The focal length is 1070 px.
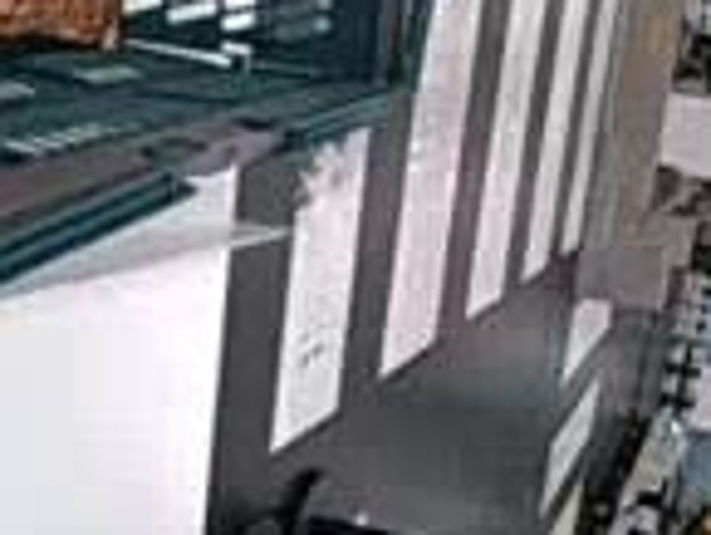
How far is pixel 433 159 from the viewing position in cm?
350.5

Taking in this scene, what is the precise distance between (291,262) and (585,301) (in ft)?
15.51

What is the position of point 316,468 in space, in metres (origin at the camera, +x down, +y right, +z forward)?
(0.565, -0.097, 3.052)

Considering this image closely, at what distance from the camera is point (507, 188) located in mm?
4462

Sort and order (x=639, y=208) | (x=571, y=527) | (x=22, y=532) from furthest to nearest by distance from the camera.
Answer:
(x=571, y=527) > (x=639, y=208) > (x=22, y=532)

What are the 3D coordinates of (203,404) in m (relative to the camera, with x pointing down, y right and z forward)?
(0.088, -0.093, 0.712)

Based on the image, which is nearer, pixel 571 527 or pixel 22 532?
pixel 22 532

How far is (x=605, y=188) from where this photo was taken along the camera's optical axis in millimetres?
6719

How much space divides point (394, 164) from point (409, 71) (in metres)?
2.70

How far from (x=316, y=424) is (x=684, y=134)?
20.490ft

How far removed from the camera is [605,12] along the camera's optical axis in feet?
18.90

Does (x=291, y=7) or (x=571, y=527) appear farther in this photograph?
(x=571, y=527)

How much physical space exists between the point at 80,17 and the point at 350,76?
4.35 inches

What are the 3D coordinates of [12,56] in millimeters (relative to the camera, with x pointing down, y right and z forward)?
(-87, -138, 476)

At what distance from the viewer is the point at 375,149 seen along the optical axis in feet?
9.85

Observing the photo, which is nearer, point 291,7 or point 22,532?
point 291,7

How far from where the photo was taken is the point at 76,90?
0.42 m

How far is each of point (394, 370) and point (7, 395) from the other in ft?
9.89

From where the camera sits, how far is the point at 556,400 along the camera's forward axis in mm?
6657

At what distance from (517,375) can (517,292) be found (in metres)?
0.58

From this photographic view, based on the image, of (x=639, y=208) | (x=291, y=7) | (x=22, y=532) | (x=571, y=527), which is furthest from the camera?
(x=571, y=527)

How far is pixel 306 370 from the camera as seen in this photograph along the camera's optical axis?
284.7 cm

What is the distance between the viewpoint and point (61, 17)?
0.45 m
